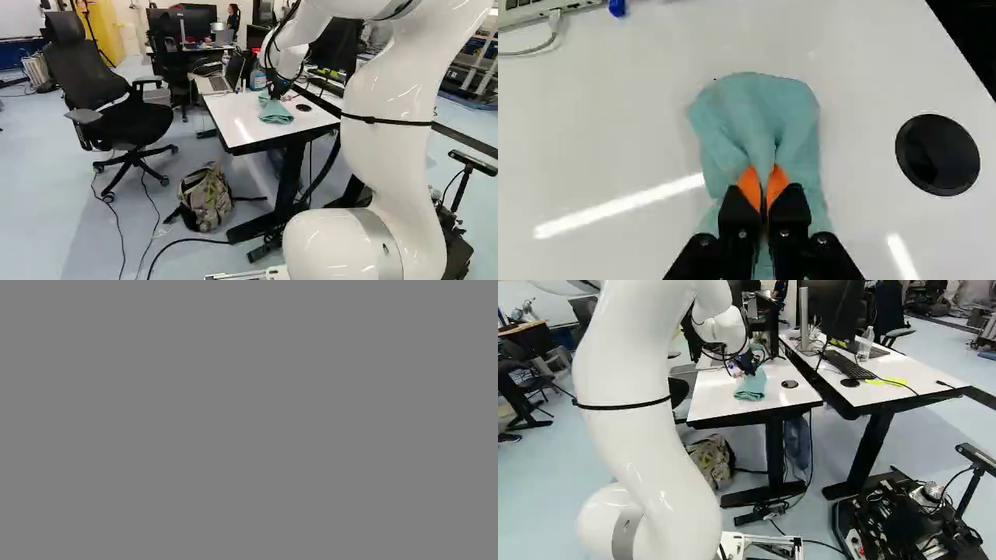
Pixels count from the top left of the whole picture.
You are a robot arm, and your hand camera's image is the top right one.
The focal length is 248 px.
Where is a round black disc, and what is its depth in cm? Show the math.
Position in the image: (937, 153)
Edge pixels: (897, 135), (977, 175)
Span in pixels = √((977 - 897)² + (175 - 135)²) = 89 px
True span ≈ 9.2 cm
Distance = focal length × true span / span in pixels = 248 × 9.2 / 89 = 25.6 cm
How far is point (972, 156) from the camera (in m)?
0.266
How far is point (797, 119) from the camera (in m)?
0.208
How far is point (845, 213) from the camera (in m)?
0.250
